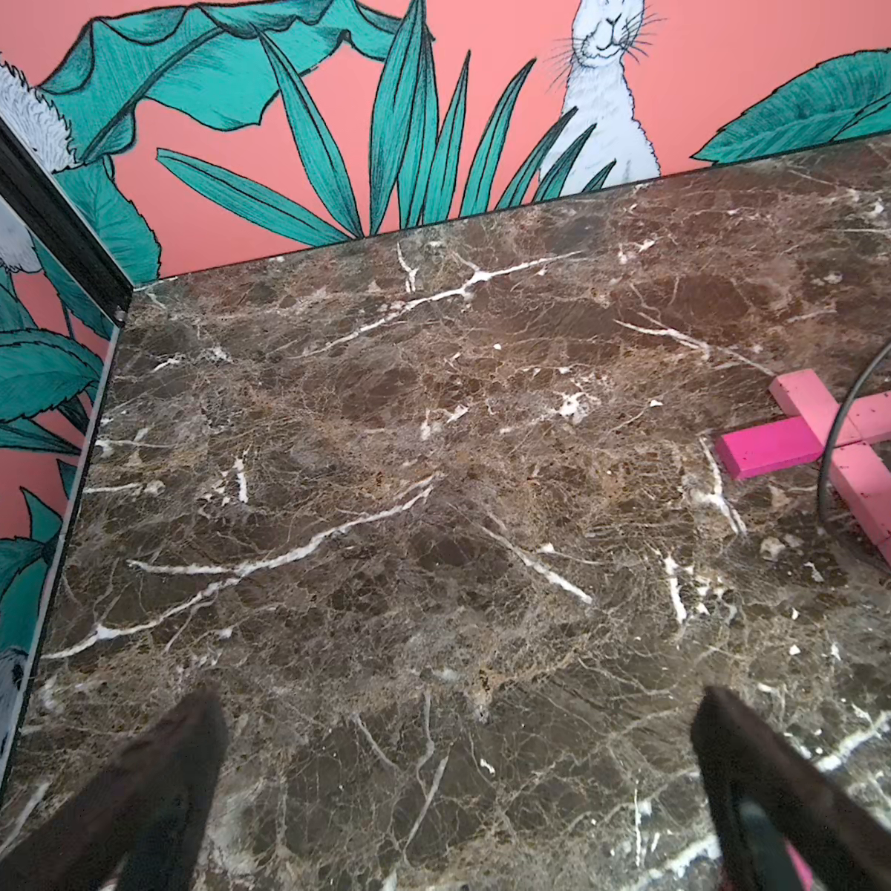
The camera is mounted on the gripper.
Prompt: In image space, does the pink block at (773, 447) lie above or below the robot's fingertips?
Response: The pink block at (773, 447) appears above the robot's fingertips in the photo.

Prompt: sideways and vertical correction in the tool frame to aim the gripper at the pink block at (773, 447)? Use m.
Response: It's 0.219 metres to the right and 0.076 metres down in the gripper's frame.

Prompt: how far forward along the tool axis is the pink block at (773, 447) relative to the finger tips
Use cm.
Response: Approx. 24.0 centimetres.

